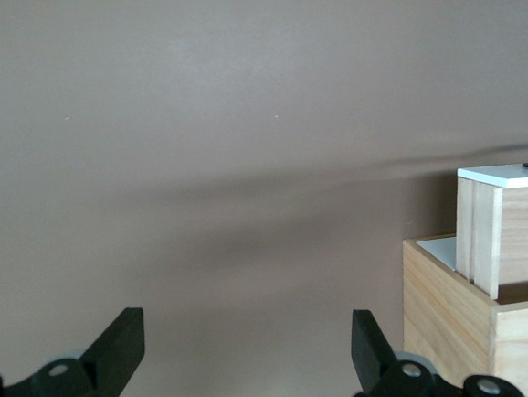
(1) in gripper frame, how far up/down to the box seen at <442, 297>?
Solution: 10.5 centimetres down
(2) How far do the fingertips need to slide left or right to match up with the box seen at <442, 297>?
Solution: 22.4 centimetres right
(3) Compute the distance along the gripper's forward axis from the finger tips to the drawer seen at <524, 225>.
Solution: 24.8 centimetres
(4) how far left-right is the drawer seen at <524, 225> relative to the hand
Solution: 30.7 centimetres right
